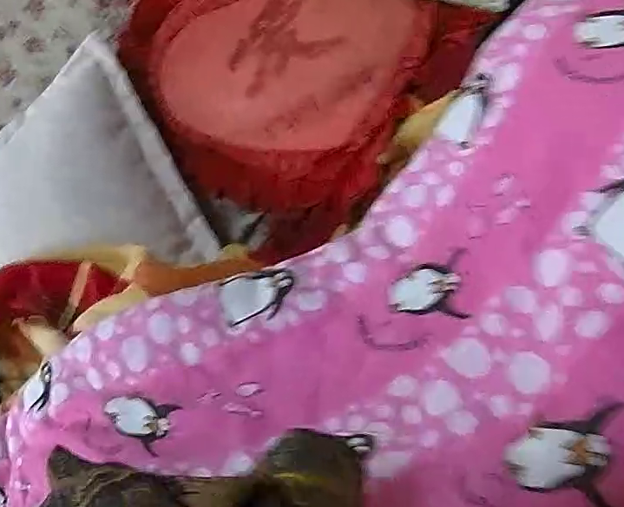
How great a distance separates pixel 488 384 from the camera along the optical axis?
22.2cm

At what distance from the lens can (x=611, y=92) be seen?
0.228 metres

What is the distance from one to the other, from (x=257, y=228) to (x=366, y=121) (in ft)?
0.617

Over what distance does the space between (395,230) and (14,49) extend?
1.982 feet

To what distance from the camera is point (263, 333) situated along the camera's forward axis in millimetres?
311

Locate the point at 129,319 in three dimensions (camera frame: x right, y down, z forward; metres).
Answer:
(-0.119, 0.042, 0.334)

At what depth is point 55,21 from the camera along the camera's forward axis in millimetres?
617

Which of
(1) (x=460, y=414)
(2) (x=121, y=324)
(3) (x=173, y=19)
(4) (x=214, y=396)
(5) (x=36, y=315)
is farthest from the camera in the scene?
(3) (x=173, y=19)

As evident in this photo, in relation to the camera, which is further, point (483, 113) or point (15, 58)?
point (15, 58)

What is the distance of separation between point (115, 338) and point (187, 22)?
0.444 meters

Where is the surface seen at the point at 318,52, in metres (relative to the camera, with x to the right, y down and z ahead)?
(0.013, -0.202, 0.510)

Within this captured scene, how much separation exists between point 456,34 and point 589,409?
1.296 ft

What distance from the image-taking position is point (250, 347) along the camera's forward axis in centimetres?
30.7

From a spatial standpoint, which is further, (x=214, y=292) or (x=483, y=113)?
(x=214, y=292)

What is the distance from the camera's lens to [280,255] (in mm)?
565

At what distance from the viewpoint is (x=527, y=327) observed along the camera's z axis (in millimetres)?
227

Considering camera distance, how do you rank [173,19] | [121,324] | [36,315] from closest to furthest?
1. [121,324]
2. [36,315]
3. [173,19]

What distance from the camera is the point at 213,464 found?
262mm

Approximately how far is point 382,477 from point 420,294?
0.111m

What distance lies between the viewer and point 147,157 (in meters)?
0.599

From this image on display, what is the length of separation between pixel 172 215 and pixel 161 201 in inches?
0.80

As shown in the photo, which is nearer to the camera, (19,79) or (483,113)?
(483,113)

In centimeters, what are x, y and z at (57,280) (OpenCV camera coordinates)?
(-25.6, 2.1, 49.9)
